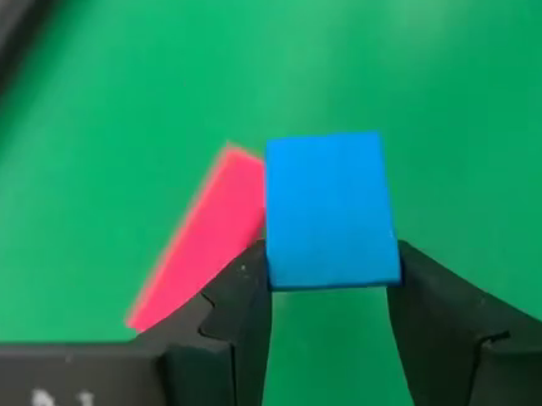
the bright blue block-the pink bar closer to camera	bright blue block
width of the bright blue block (centimeters)	2.7
